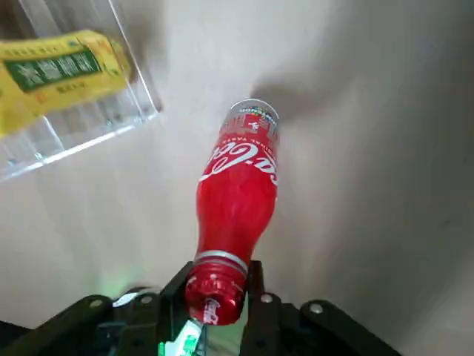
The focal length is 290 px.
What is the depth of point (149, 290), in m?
0.51
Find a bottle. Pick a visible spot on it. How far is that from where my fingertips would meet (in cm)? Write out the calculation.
Where the fingertips would meet: pixel (223, 275), depth: about 15.6 cm
Bottle: pixel (235, 196), depth: about 15.7 cm
Forward = object depth - fingertip depth = 15.7 - 15.6 = 0.1 cm
Right of the fingertips: about 0.7 cm
Down from the fingertips: about -4.3 cm
Total distance = sqrt(forward^2 + right^2 + down^2) = sqrt(0.1^2 + 0.7^2 + (-4.3)^2) = 4.4 cm
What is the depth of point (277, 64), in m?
0.28
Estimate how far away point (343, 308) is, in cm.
43.2
